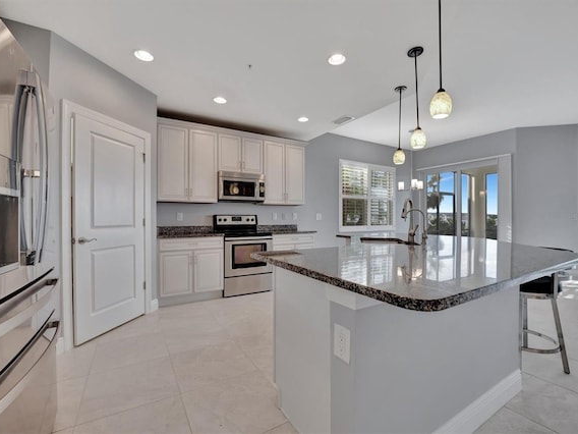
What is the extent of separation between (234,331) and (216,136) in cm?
261

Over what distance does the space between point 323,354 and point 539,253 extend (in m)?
1.33

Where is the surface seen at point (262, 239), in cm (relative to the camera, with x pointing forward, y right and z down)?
(411, -40, 33)

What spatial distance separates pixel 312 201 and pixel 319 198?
0.52ft

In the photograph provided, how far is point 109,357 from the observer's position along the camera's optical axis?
7.16 ft

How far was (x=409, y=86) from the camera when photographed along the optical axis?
307cm

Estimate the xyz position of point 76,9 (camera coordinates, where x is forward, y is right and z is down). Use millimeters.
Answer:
(1943, -1481, -1444)

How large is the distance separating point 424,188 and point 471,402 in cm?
598

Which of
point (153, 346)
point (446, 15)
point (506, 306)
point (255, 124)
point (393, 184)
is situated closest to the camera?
point (506, 306)

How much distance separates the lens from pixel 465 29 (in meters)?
2.42

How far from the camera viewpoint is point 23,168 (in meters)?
1.01

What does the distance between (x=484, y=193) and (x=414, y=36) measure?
15.3 feet

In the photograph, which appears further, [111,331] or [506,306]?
[111,331]

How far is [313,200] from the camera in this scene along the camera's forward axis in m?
5.35

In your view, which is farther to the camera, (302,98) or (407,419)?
(302,98)

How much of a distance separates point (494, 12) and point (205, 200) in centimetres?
350

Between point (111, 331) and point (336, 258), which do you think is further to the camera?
point (111, 331)

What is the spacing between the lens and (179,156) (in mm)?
3661

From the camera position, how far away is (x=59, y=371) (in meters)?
1.97

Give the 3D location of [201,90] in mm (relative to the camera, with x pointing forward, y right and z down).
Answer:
(3137, -973, -1414)

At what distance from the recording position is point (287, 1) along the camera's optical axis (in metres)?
1.88

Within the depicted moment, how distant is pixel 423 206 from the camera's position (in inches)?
268

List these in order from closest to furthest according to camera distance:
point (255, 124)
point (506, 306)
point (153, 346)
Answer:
1. point (506, 306)
2. point (153, 346)
3. point (255, 124)
